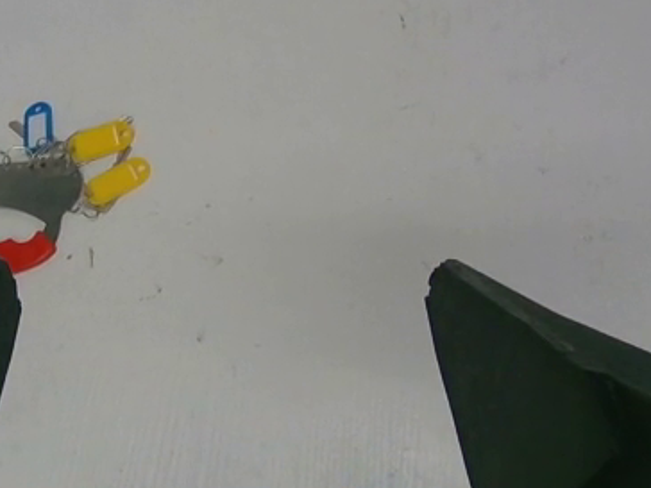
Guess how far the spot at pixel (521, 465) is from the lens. About 111 millimetres from the camera.
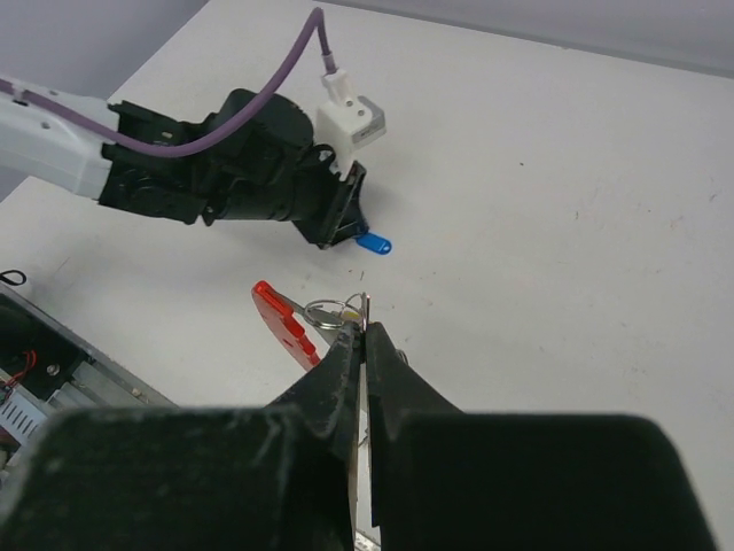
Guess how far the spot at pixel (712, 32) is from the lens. About 583 millimetres from the camera.
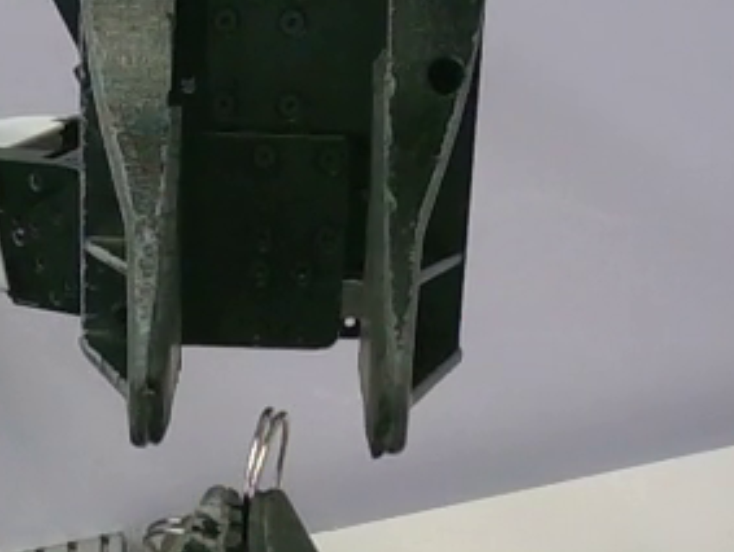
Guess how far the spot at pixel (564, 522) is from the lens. About 811 millimetres from the camera.
